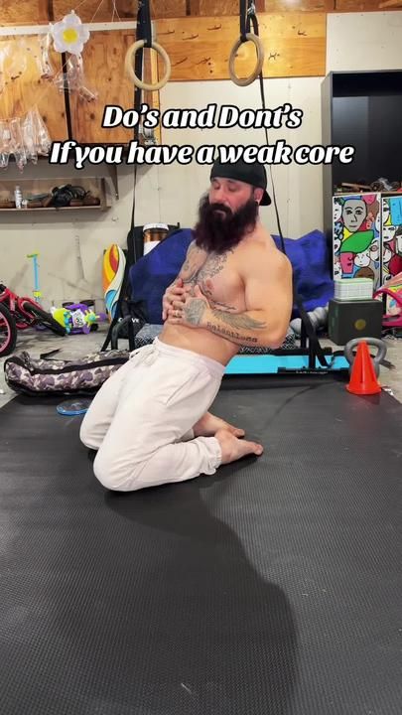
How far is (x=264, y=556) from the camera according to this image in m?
1.27

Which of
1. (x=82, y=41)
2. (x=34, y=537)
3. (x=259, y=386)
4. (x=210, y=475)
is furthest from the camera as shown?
(x=82, y=41)

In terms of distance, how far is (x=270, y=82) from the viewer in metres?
4.66

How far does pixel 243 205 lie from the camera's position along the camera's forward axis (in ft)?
5.31

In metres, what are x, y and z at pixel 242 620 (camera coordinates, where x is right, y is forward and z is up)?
(0.08, 1.06, -0.52)

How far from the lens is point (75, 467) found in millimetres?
1789

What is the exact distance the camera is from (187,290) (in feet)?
5.47

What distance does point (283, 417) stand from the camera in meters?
2.20

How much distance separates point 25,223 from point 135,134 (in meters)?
1.44

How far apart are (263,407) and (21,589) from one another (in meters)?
1.36

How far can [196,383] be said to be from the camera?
62.7 inches

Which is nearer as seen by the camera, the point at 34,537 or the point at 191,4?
the point at 34,537

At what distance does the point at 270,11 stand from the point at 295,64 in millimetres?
469

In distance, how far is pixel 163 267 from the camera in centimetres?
394

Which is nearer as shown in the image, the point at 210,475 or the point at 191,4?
the point at 210,475

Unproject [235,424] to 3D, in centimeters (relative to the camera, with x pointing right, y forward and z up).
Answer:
(14, 212, -26)

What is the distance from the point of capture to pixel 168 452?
159cm

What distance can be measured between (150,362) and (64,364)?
1154mm

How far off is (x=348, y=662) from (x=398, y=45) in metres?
5.06

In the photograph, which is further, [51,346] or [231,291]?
[51,346]

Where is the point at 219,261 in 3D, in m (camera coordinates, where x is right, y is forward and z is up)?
(0.06, 1.62, 0.29)

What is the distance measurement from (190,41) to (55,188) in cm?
170

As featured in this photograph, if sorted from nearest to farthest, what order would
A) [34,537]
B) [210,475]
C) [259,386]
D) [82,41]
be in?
[34,537] → [210,475] → [259,386] → [82,41]
